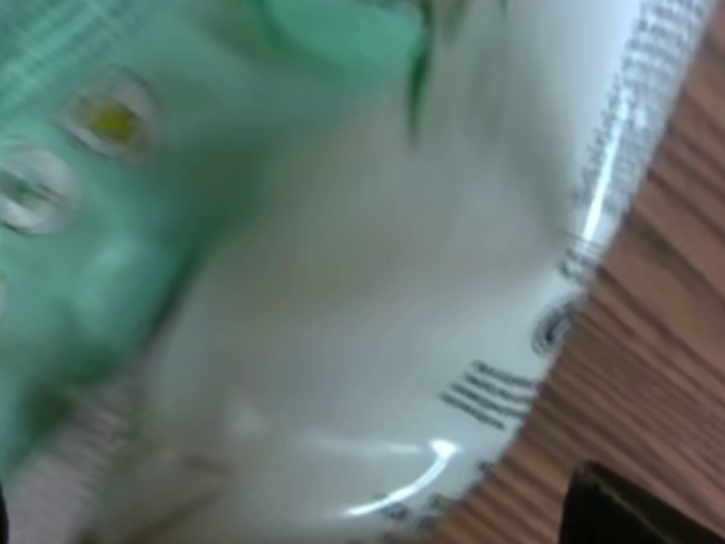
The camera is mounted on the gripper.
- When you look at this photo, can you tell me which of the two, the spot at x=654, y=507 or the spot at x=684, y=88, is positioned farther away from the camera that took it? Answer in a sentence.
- It would be the spot at x=684, y=88.
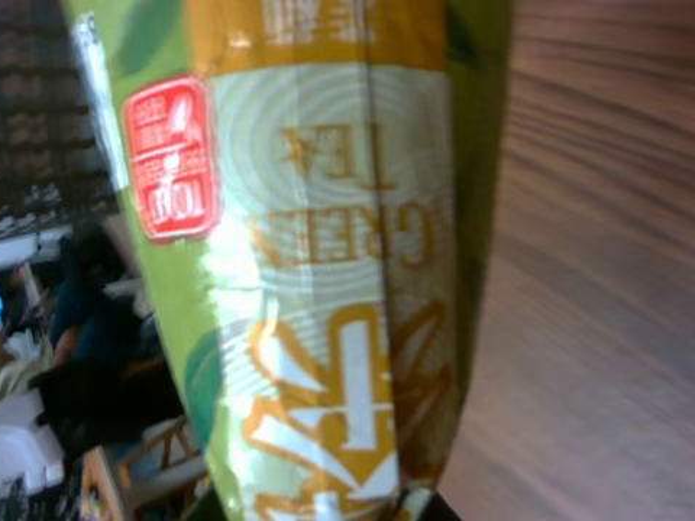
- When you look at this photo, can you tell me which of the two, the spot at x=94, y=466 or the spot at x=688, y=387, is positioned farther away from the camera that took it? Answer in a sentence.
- It would be the spot at x=94, y=466.
